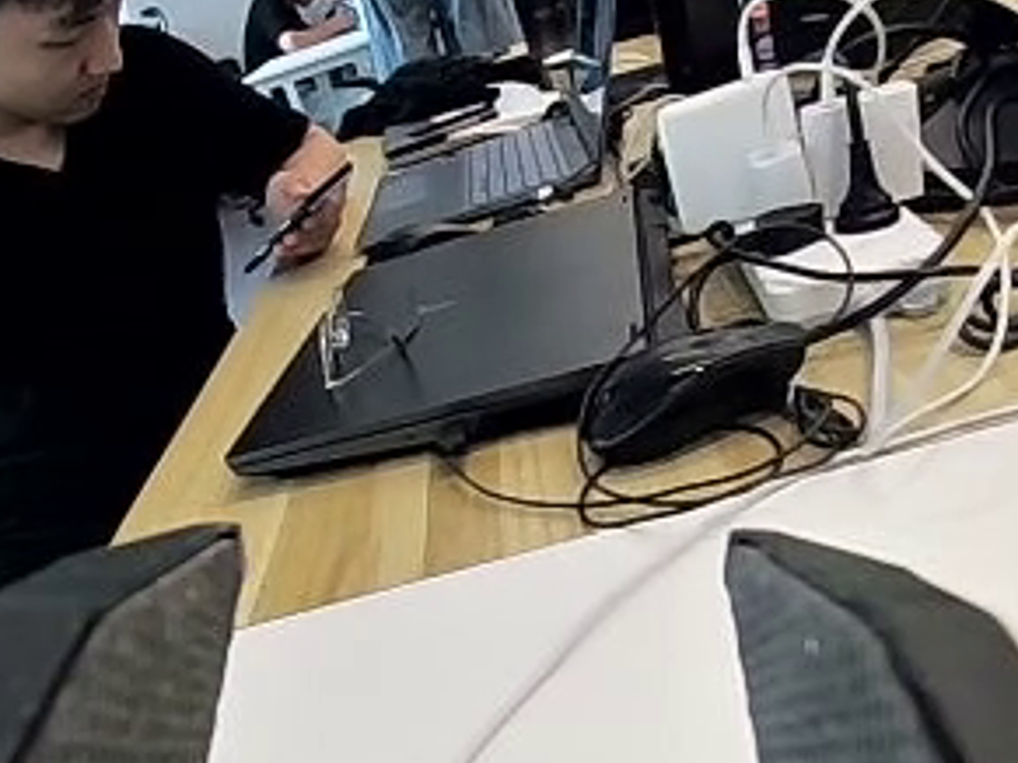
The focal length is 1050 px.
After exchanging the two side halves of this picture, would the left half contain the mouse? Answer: yes
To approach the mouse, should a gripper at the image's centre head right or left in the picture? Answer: right
